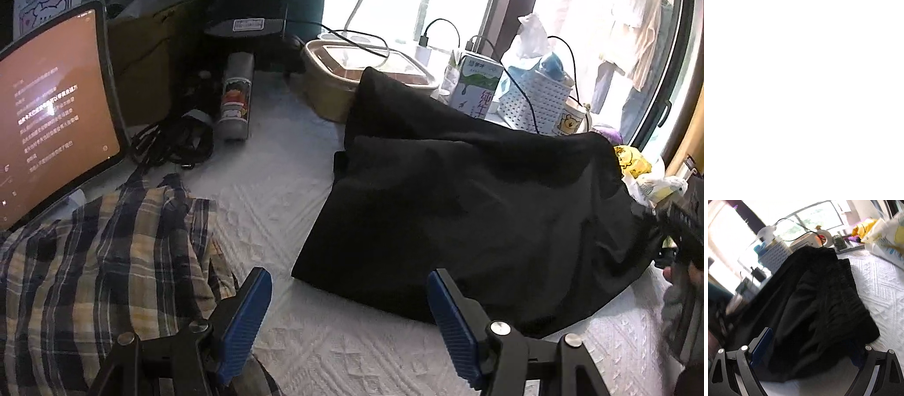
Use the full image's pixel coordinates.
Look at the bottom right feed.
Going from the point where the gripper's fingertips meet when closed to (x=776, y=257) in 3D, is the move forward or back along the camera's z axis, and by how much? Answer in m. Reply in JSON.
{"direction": "forward", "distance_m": 0.130}

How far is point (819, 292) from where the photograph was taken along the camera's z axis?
0.145 meters

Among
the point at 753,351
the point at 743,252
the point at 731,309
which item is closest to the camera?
the point at 753,351

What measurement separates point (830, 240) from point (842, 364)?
324 millimetres

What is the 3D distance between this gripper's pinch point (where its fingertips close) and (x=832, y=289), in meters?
0.068

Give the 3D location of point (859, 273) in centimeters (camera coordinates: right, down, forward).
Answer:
(10.2, -4.8, 15.4)

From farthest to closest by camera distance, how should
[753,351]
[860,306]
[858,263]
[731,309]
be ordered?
[731,309]
[858,263]
[860,306]
[753,351]

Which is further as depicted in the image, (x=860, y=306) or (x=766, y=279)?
(x=766, y=279)

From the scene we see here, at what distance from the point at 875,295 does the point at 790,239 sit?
1.855 m

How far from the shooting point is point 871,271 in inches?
5.49

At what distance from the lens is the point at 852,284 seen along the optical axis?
13.6 centimetres

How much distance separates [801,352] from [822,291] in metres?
0.094

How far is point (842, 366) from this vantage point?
84 millimetres

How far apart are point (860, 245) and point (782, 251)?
0.221 meters

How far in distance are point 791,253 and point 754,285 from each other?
18.7 centimetres

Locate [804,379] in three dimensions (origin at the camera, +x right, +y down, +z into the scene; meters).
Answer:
(-0.002, 0.112, 0.091)

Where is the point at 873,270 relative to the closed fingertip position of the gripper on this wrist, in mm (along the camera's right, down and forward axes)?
(126, -98, 10)

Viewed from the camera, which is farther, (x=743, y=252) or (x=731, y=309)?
(x=743, y=252)

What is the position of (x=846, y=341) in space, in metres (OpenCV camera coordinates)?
(0.045, 0.046, 0.086)

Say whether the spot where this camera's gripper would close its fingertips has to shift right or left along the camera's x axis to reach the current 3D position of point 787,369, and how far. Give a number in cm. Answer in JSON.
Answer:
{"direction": "left", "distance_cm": 2.8}

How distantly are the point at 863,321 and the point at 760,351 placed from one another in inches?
4.51

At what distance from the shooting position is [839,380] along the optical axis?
0.074m

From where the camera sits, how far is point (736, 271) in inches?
61.98

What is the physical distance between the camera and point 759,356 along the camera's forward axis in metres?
0.069

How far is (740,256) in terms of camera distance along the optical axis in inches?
58.71

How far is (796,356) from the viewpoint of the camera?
0.109m

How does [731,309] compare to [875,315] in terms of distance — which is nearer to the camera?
[875,315]
